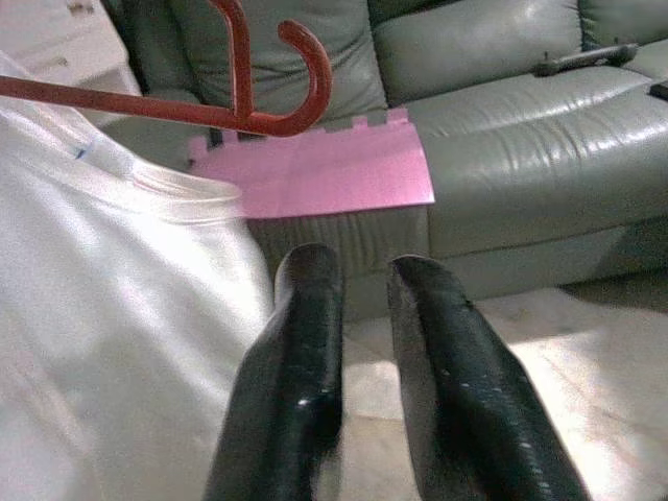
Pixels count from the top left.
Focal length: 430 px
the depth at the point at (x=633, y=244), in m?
0.864
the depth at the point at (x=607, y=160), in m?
0.764
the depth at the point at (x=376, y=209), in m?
0.732
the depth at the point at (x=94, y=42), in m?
0.861
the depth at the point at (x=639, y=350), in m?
0.846
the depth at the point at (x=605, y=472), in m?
0.727
